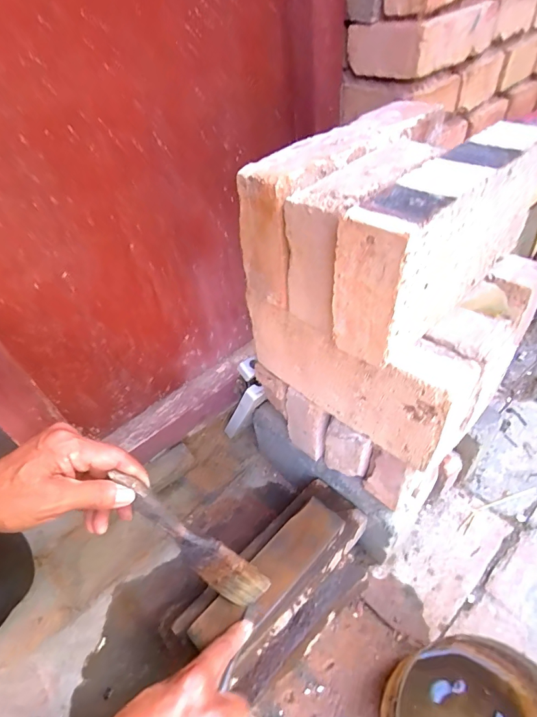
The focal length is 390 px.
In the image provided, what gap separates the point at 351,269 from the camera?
0.899 feet

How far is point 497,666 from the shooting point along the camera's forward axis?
389mm

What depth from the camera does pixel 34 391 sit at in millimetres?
463

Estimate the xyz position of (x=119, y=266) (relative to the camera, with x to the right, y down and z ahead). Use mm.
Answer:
(-201, -121, 539)

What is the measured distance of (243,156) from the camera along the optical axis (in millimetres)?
590

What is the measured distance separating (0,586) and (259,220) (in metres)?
0.46

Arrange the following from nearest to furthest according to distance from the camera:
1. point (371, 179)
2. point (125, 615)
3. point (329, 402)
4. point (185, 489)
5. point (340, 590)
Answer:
point (371, 179) < point (329, 402) < point (340, 590) < point (125, 615) < point (185, 489)

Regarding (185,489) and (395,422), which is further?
(185,489)

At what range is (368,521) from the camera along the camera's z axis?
1.511ft

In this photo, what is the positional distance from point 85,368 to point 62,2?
0.39 metres

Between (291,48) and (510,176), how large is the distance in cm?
39.7

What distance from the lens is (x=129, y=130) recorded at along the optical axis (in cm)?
47.8

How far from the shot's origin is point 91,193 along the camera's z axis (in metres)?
0.48

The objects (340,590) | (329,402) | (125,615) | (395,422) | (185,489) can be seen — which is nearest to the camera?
(395,422)

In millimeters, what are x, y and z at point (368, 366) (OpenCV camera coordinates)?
(83, 8, 330)

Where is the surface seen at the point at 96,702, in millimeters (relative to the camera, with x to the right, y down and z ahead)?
(-205, 411, 436)

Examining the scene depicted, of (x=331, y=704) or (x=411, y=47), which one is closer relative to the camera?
(x=331, y=704)

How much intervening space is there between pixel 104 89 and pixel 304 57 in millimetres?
274

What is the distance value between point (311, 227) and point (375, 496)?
318 millimetres

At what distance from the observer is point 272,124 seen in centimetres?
60.1

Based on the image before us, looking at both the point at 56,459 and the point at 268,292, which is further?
the point at 268,292

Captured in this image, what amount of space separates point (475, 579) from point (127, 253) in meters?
0.63

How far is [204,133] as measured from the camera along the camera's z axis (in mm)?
546
